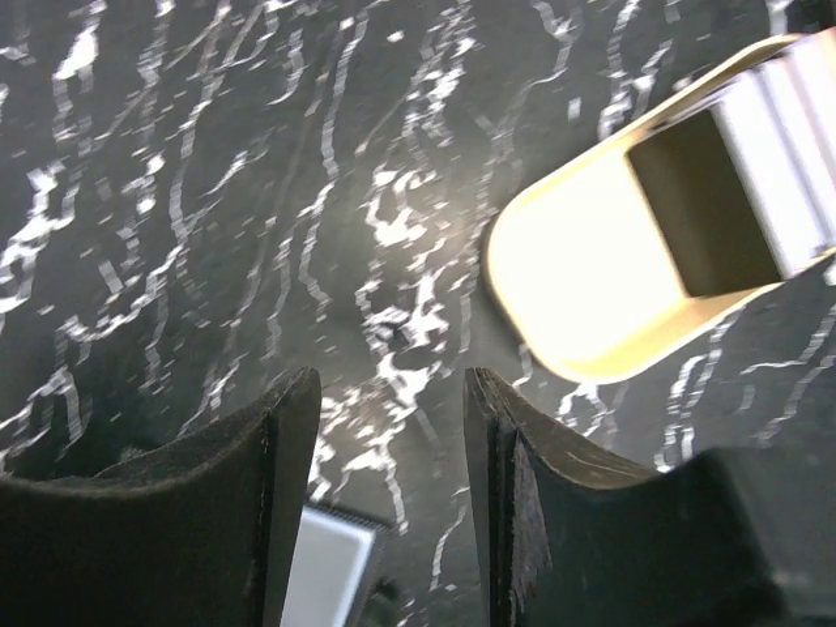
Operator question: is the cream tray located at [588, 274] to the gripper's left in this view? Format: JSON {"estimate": false}
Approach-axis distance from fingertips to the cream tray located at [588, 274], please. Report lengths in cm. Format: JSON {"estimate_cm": 11.2}
